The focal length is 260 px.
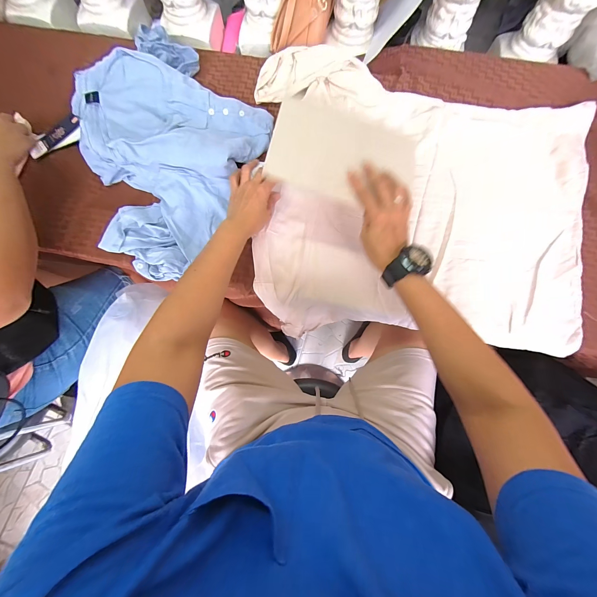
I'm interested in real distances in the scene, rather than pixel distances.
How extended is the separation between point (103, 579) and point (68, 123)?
2.490ft

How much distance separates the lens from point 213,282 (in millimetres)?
358

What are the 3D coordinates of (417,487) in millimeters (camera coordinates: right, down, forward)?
(119, 190, 262)

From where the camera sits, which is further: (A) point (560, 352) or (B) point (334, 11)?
(B) point (334, 11)

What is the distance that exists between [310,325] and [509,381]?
0.450m

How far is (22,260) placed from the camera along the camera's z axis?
16.27 inches

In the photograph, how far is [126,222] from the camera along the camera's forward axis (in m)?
0.491

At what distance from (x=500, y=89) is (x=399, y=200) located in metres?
0.444

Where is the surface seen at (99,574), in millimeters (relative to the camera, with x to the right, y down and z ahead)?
(-117, 162, 154)

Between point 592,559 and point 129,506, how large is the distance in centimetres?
30.9

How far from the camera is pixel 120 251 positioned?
479 millimetres

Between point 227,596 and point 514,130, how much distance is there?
83.3 centimetres

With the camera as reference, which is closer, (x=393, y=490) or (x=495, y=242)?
(x=393, y=490)

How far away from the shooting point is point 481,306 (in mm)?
486

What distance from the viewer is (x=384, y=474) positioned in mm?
281

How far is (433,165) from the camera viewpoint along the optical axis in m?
0.548

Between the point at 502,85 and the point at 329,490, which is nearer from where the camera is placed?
the point at 329,490

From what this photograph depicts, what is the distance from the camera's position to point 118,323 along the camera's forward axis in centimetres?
55.7

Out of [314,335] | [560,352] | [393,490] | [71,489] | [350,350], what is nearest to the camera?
[71,489]

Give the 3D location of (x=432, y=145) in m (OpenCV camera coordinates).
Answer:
(0.284, -0.326, 0.556)

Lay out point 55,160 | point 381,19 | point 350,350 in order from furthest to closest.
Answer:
point 350,350 > point 381,19 > point 55,160

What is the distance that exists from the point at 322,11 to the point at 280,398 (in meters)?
0.813

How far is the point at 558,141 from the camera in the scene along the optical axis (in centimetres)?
54.2
